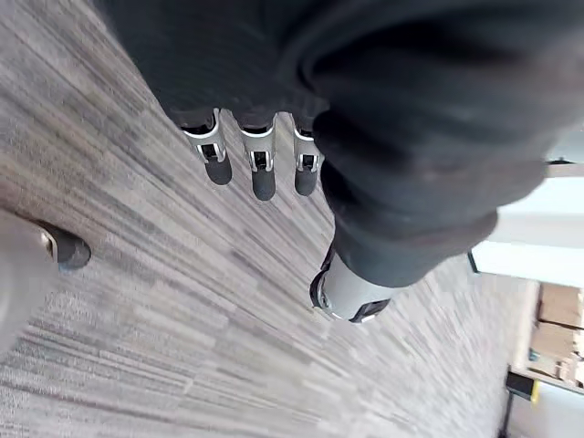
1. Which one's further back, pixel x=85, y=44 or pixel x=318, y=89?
Pixel x=85, y=44
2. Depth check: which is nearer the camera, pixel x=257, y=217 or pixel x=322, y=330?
Pixel x=257, y=217
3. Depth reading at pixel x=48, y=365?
~47.2 cm
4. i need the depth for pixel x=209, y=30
~5.6 cm
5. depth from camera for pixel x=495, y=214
~6.3 cm
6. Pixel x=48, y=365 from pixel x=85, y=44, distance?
~55.6 cm
